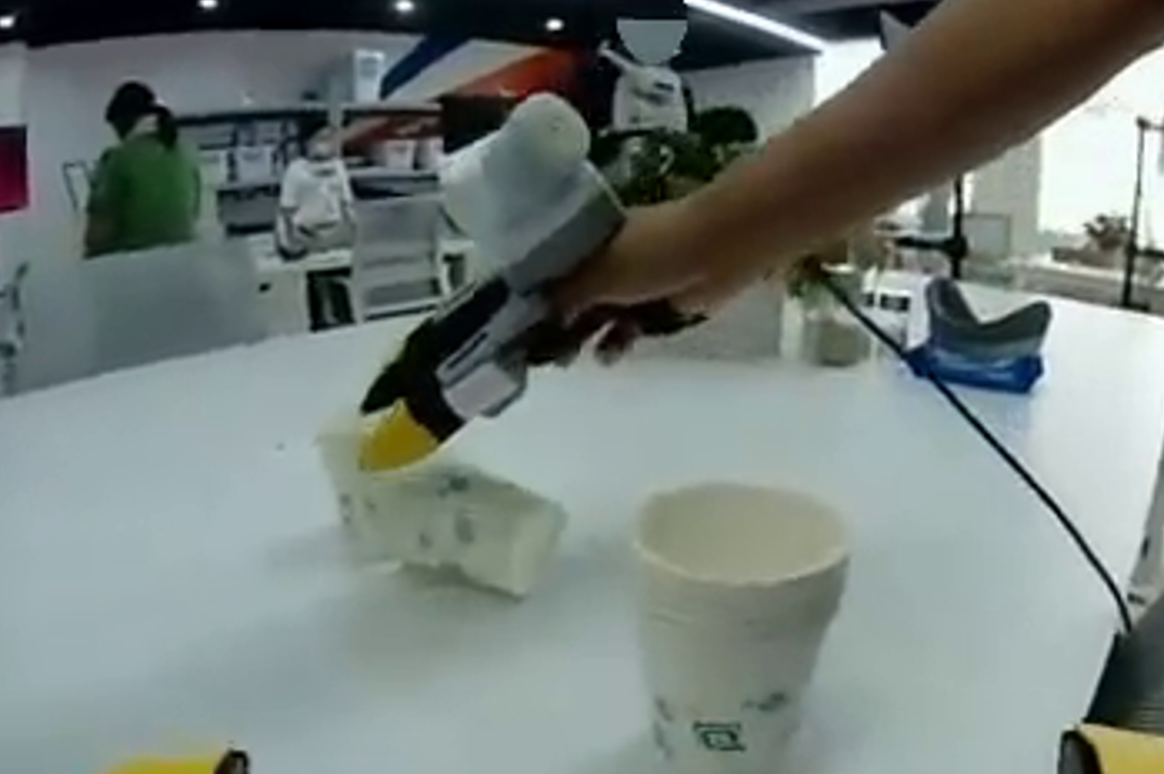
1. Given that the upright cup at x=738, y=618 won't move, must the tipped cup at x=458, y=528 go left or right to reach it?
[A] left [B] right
B
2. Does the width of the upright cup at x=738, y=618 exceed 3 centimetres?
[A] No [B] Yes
B
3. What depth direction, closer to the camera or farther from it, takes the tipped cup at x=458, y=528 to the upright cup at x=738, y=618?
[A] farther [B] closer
B
